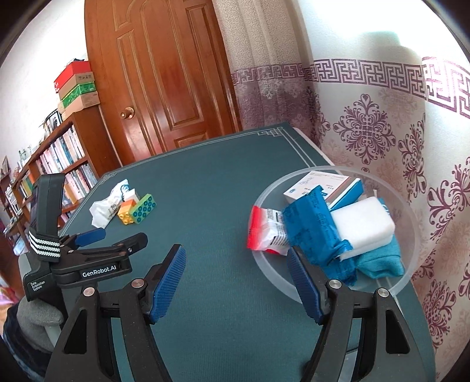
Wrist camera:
- How wide is the red-and-white pouch at [265, 229] where the fingers would close on it? Tell me briefly.
- I'd estimate 41mm.
- As seen in the photo, which lies farther from the camera: the patterned curtain at [382, 123] or the blue packet at [314, 223]? Tell me briefly.
- The patterned curtain is the farther one.
- what is distance of the white sponge at [362, 225] to the camera
Tell me briefly.
- It's about 131mm away.
- Checking: how far is the teal cloth at [382, 259] from my camera right now? Tell me briefly.
- It's roughly 125mm from the lens.
- What's the camera's distance to the red-and-white pouch at [265, 229]? Tell me briefly.
- Roughly 184mm from the viewpoint.
